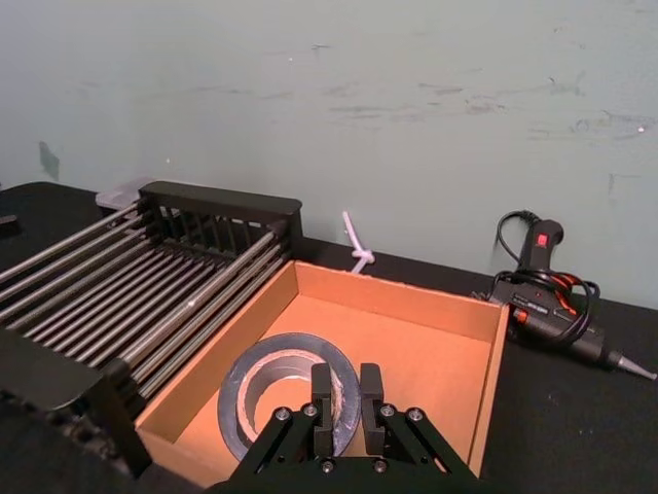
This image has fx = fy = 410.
**How far back from the lens is the point at x=554, y=389? Use a full sentence.**
The point at x=554, y=389 lies at roughly 0.298 metres from the camera.

**If you measured straight from the point at x=490, y=143 to the point at x=554, y=389 with a ruler, what would you get? Use a full sentence.**
The segment joining the point at x=490, y=143 and the point at x=554, y=389 has a length of 0.214 metres.

**What's the z-distance of the point at x=465, y=105 from the camera? Use a full sentence.**
In camera coordinates, the point at x=465, y=105 has a depth of 0.362 metres.

